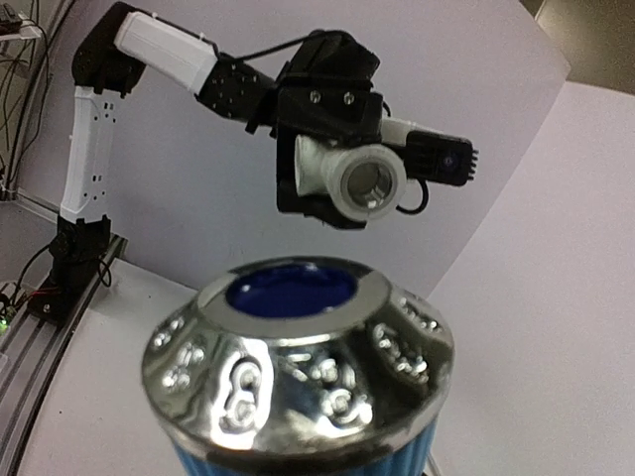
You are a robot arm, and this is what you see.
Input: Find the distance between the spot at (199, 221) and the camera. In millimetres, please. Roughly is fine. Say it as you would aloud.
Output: six hundred eighty-eight millimetres
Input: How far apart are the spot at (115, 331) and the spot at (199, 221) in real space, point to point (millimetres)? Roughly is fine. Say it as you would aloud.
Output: two hundred eighty-eight millimetres
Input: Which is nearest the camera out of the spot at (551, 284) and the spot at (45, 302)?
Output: the spot at (45, 302)
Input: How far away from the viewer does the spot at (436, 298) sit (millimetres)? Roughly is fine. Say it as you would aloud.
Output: eight hundred eighty millimetres
